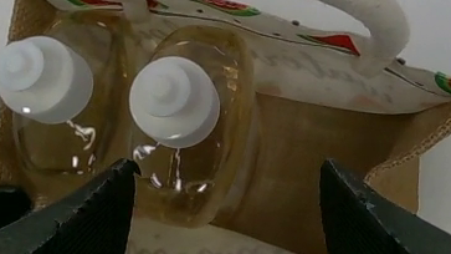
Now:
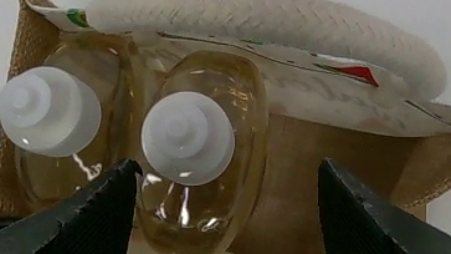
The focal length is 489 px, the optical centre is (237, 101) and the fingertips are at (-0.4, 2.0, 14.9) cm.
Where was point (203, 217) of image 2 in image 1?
[191, 181]
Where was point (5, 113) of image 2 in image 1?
[1, 78]
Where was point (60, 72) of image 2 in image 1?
[53, 41]
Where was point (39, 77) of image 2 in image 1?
[32, 44]
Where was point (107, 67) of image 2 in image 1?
[101, 45]
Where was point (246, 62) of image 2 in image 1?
[233, 36]
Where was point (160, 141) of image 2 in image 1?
[146, 100]
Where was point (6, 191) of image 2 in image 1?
[5, 159]
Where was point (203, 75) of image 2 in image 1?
[190, 46]
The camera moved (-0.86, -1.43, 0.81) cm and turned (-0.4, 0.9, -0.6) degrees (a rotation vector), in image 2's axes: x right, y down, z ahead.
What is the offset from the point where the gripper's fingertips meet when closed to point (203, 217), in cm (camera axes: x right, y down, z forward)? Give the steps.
Same point in image 1: (191, 181)
Lens distortion: small
Corrected for the turn = (191, 181) rotated by (0.4, -0.9, 0.6) degrees = (182, 177)
Parallax in y = 177 − 217 = -40 px
Pixels from centre = 177 − 101 = 76 px
Depth = (focal length × move down − pixels from centre × move ahead) ÷ parallax = (489 × (-1.43) − 76 × 0.81) ÷ (-40) = (-699.27 − 61.56) ÷ (-40) = -760.83 ÷ (-40) = 19.0 cm
Right of the camera = (x − centre x) × depth ÷ focal length = (203 − 237) × 19.0 ÷ 489 = -1.3 cm
Down from the camera = (y − centre y) × depth ÷ focal length = (217 − 101) × 19.0 ÷ 489 = 4.5 cm
Offset = (right, down, depth) − fingertips = (-1.3, 4.5, 19.0) − (-0.4, 2.0, 14.9) = (-0.9, 2.5, 4.1) cm
Between the fingers? no
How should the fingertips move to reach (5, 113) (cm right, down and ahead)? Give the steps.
Same point in image 1: (1, 78)
Lens distortion: small
Corrected for the turn = (1, 78) rotated by (0.4, -0.9, 0.6) degrees = (-8, 72)
Parallax in y = 72 − 113 = -41 px
Pixels from centre = 72 − 101 = -29 px
Depth = (focal length × move down − pixels from centre × move ahead) ÷ parallax = (489 × (-1.43) − (-29) × 0.81) ÷ (-41) = (-699.27 − (-23.49)) ÷ (-41) = -675.78 ÷ (-41) = 16.5 cm
Right of the camera = (x − centre x) × depth ÷ focal length = (5 − 237) × 16.5 ÷ 489 = -7.8 cm
Down from the camera = (y − centre y) × depth ÷ focal length = (113 − 101) × 16.5 ÷ 489 = 0.4 cm
Offset = (right, down, depth) − fingertips = (-7.8, 0.4, 16.5) − (-0.4, 2.0, 14.9) = (-7.4, -1.6, 1.6) cm
Between the fingers? no
